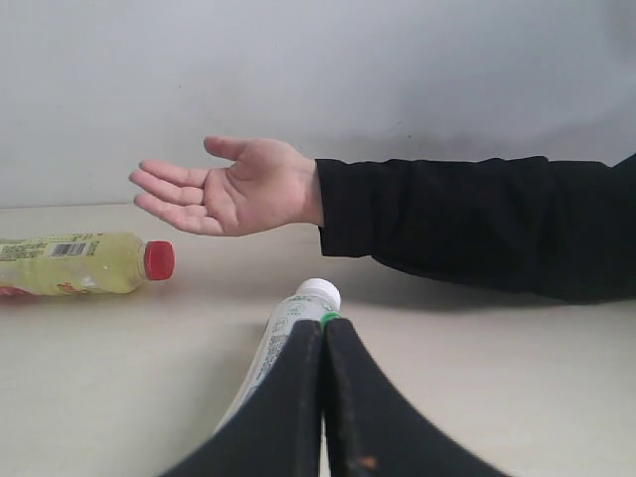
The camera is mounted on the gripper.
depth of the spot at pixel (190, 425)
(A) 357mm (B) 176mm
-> (A) 357mm
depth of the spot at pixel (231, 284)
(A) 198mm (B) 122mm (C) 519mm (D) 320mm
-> (C) 519mm
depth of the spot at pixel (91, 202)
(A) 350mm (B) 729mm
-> (B) 729mm
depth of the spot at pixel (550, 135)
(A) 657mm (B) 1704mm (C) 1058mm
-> (A) 657mm
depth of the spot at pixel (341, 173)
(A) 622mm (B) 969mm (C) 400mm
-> (C) 400mm
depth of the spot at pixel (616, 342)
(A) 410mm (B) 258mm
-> (A) 410mm
